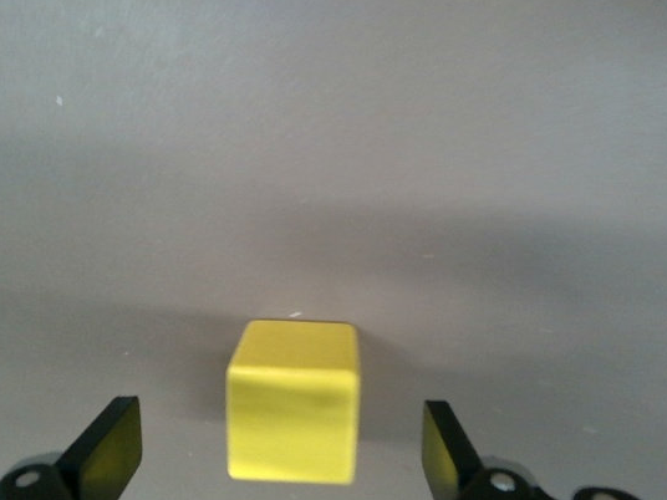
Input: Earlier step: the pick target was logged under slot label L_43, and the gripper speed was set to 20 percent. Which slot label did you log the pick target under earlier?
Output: L_43
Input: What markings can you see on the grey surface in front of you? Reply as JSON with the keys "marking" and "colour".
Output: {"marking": "small scattered specks", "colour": "white"}
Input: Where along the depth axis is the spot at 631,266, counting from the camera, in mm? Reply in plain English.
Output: The spot at 631,266 appears at a camera distance of 221 millimetres.
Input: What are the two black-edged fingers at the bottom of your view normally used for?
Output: Gripping and holding objects
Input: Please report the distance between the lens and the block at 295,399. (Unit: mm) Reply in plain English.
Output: The photo places the block at 295,399 at a depth of 181 millimetres.
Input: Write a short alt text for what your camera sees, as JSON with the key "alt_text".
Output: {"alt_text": "A yellow block on a plain grey surface, between the two open fingers of a robot gripper."}
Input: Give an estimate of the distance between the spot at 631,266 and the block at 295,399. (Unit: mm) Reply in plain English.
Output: The actual distance between the spot at 631,266 and the block at 295,399 is close to 162 millimetres.
